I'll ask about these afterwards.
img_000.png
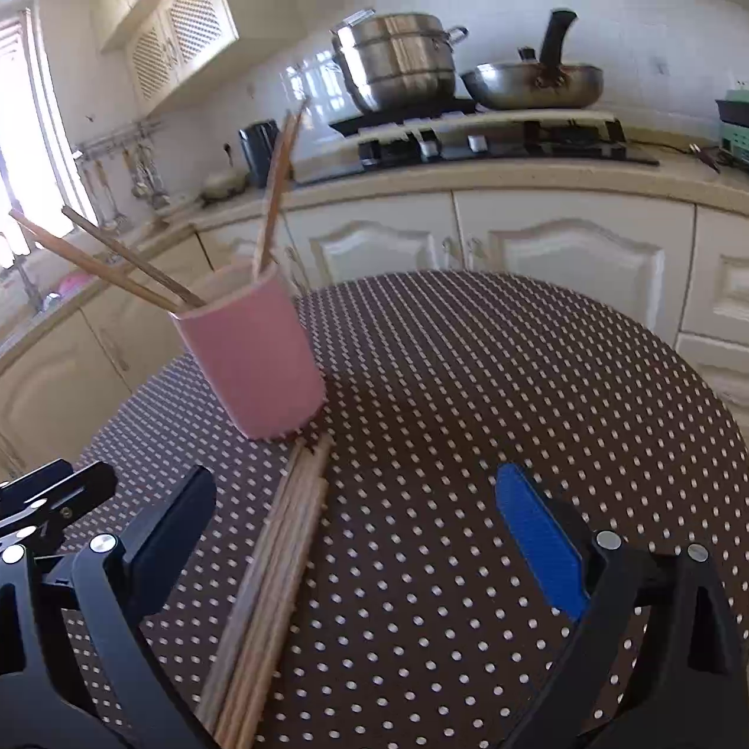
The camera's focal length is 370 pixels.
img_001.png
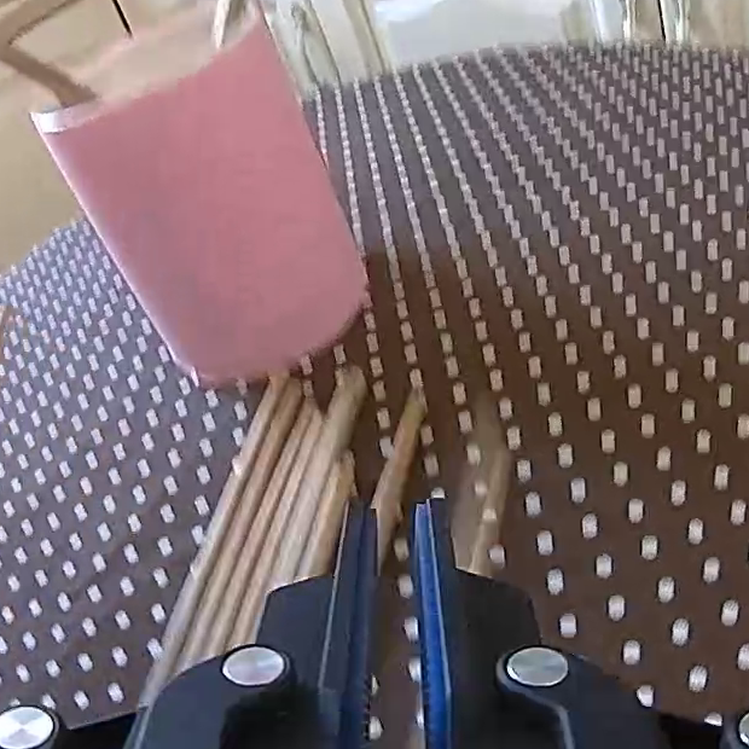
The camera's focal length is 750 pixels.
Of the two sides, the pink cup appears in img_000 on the left.
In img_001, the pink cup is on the left.
